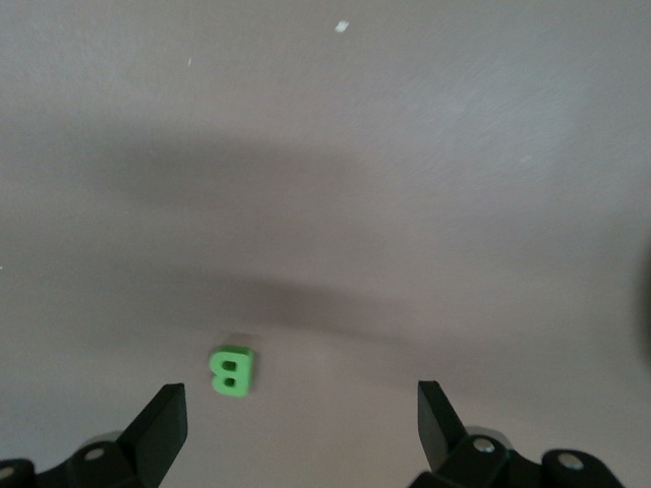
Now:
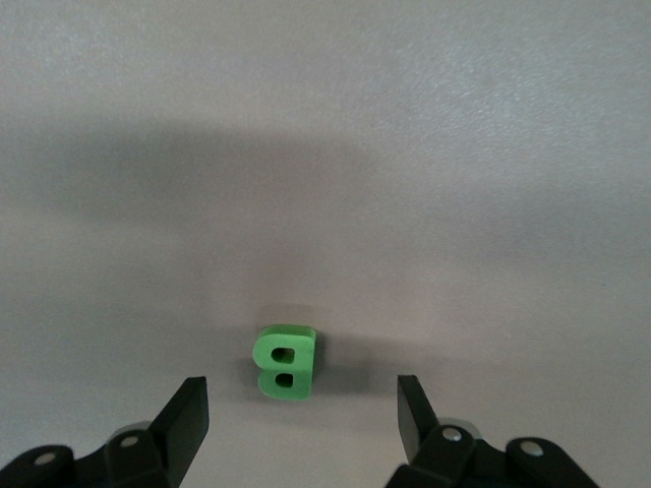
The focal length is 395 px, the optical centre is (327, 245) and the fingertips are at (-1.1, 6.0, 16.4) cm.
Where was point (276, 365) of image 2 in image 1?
[225, 372]
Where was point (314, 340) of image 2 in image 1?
[252, 356]
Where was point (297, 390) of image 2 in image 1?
[238, 389]
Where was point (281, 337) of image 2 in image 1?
[229, 353]
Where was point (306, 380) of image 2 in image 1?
[245, 383]
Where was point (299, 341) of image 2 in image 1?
[241, 357]
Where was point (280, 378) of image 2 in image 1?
[227, 381]
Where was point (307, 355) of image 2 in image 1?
[246, 367]
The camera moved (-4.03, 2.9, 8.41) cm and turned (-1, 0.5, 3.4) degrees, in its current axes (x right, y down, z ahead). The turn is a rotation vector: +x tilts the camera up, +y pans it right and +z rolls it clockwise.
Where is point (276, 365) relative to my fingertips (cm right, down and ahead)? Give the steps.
Same point in image 1: (225, 372)
Lens distortion: small
Without the rotation = (225, 372) rotated by (1, -0.5, -3.4) degrees = (229, 371)
Shift in x = 229 - 276 = -47 px
Pixels from centre = 229 - 327 = -98 px
Depth = (focal length · move right - pixels from centre · move ahead) / shift = (395 · (-4.03) - (-98) · 8.41) / (-47) = (-1591.85 - (-824.18)) / (-47) = -767.67 / (-47) = 16.3 cm
Right of the camera = (x - centre x) · depth / focal length = (276 - 327) · 16.3 / 395 = -2.1 cm
Down from the camera = (y - centre y) · depth / focal length = (365 - 245) · 16.3 / 395 = 5.0 cm
Offset = (right, down, depth) - fingertips = (-2.1, 5.0, 16.3) - (-1.1, 6.0, 16.4) = (-1.0, -1.0, -0.1) cm
Between the fingers? maybe
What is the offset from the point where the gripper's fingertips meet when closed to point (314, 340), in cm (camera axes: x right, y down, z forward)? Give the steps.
Same point in image 1: (252, 356)
Lens distortion: small
Without the rotation = (252, 356) rotated by (1, -0.5, -3.4) degrees = (255, 353)
Shift in x = 255 - 314 = -59 px
Pixels from centre = 255 - 327 = -72 px
Depth = (focal length · move right - pixels from centre · move ahead) / shift = (395 · (-4.03) - (-72) · 8.41) / (-59) = (-1591.85 - (-605.52)) / (-59) = -986.33 / (-59) = 16.7 cm
Right of the camera = (x - centre x) · depth / focal length = (314 - 327) · 16.7 / 395 = -0.5 cm
Down from the camera = (y - centre y) · depth / focal length = (340 - 245) · 16.7 / 395 = 4.0 cm
Offset = (right, down, depth) - fingertips = (-0.5, 4.0, 16.7) - (-1.1, 6.0, 16.4) = (0.6, -2.0, 0.3) cm
Between the fingers? no
